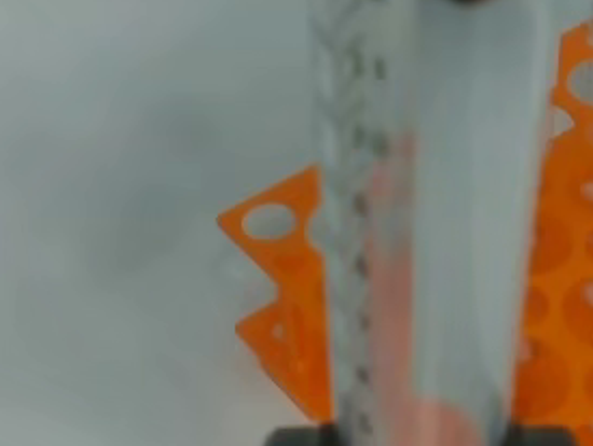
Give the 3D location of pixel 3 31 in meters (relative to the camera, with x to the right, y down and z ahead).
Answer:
(-0.125, -0.082, 0.565)

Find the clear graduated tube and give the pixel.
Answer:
(406,268)

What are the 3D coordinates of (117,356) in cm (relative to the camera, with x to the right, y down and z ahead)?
(-5.9, 4.4, 43.3)

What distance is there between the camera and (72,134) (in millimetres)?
514

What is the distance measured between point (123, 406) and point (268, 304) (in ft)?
0.187

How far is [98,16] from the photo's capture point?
569 mm

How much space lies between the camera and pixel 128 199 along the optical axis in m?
0.486

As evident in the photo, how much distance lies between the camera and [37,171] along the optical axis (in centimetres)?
50.0

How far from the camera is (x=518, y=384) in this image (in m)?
0.358

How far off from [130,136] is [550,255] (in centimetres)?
19.4

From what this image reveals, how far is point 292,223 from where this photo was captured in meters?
0.418

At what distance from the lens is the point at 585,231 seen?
0.386 m

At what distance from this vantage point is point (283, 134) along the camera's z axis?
19.97 inches

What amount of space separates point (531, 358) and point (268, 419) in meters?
0.094
